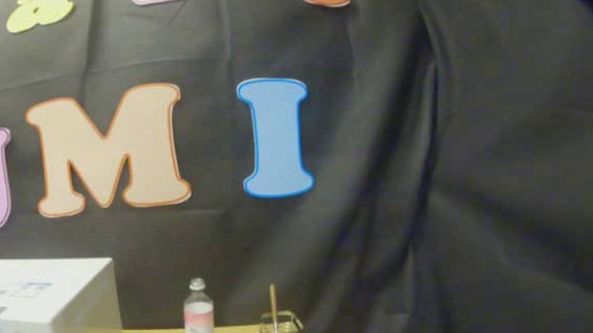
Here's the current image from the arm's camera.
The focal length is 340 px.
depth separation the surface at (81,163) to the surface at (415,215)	0.211 meters
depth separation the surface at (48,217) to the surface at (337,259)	0.187 meters
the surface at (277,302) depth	0.730 meters
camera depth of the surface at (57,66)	0.626 meters
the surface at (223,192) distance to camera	0.702 meters
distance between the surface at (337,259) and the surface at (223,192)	0.331 meters
